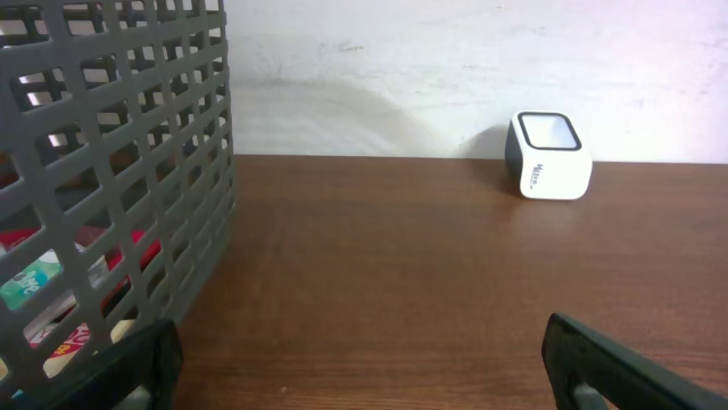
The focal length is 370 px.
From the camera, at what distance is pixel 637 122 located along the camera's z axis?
0.588m

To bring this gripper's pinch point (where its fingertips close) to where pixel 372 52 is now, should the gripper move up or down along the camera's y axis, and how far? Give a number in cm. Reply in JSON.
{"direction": "up", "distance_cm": 26.2}

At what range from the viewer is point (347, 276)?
0.369 metres

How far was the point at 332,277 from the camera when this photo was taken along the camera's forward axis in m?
0.369

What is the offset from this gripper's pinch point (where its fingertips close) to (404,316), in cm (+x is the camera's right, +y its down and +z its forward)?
(3.5, 6.3, 22.9)

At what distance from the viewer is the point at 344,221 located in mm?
458

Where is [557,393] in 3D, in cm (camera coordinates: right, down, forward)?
(4.7, 4.5, 8.9)

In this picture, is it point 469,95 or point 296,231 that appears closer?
point 296,231

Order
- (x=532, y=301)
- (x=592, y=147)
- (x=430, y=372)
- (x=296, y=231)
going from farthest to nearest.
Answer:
1. (x=592, y=147)
2. (x=296, y=231)
3. (x=532, y=301)
4. (x=430, y=372)

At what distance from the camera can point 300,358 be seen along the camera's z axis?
0.939 ft

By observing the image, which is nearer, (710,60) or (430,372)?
(430,372)

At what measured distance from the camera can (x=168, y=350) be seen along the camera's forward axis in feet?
0.297

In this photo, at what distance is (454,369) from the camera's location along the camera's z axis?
27.8 centimetres

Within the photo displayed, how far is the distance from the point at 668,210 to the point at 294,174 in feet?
1.710

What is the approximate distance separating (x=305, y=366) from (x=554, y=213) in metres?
0.368

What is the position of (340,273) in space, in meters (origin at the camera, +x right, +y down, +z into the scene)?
(-0.025, 0.068, 0.372)

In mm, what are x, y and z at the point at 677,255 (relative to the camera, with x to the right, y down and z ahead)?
(341, 54, 400)

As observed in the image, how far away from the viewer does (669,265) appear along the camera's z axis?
38.7 cm

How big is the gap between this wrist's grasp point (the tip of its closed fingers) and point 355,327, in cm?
22.8

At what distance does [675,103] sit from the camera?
1.875 ft

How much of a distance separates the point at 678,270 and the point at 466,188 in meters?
0.255

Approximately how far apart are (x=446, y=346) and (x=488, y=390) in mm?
44

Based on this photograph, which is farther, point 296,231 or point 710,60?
point 710,60

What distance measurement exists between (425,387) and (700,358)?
0.727 feet

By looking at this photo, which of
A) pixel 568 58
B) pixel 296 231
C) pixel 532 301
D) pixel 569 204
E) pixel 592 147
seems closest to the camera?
pixel 532 301

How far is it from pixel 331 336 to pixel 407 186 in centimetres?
28.5

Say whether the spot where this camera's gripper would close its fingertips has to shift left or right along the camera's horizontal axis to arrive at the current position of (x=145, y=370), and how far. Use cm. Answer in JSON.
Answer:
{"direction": "left", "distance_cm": 4.7}
